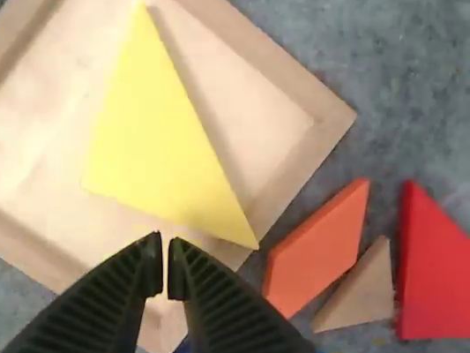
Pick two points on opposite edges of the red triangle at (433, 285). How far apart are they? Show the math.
Actual size ≈ 5.9 cm
Edge pixels: (433, 200), (433, 337)
Apparent size = 337 − 200 = 137 px
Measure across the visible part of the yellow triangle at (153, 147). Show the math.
Actual size ≈ 4.6 cm
Edge pixels: (83, 181), (201, 125)
Apparent size = √((201 − 83)² + (181 − 125)²) = 131 px
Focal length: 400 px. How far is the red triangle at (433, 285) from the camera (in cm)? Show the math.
Distance from the camera = focal length × actual size ÷ apparent size = 400 × 5.9 ÷ 137 = 17.2 cm
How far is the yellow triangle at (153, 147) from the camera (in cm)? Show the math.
Distance from the camera = focal length × actual size ÷ apparent size = 400 × 4.6 ÷ 131 = 14.0 cm
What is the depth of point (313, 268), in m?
0.156
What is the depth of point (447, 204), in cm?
16.8
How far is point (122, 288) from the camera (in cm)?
10.0
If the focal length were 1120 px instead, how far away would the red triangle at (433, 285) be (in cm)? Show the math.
Distance from the camera = focal length × actual size ÷ apparent size = 1120 × 5.9 ÷ 137 = 48.2 cm
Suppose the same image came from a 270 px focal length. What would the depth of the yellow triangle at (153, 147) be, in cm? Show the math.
Distance from the camera = focal length × actual size ÷ apparent size = 270 × 4.6 ÷ 131 = 9.5 cm
